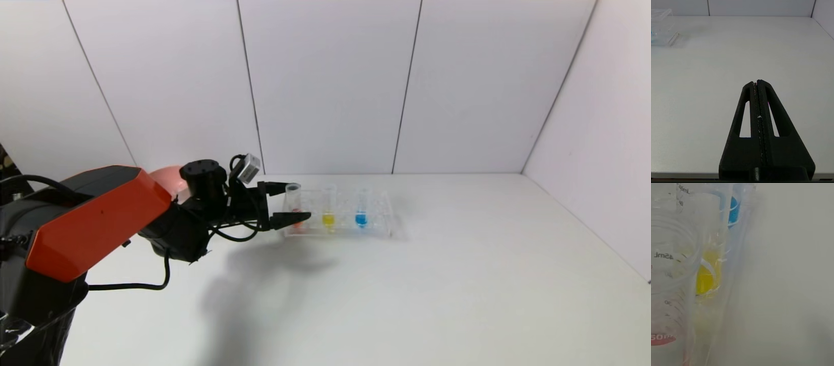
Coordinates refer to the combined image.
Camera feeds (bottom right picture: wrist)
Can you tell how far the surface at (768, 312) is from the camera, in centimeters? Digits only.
24.7
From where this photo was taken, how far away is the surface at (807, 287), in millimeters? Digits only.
273
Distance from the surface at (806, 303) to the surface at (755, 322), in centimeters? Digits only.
4.7
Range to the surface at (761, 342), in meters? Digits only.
0.226
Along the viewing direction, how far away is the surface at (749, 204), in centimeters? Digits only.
34.4
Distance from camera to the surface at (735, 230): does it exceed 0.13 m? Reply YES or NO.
YES
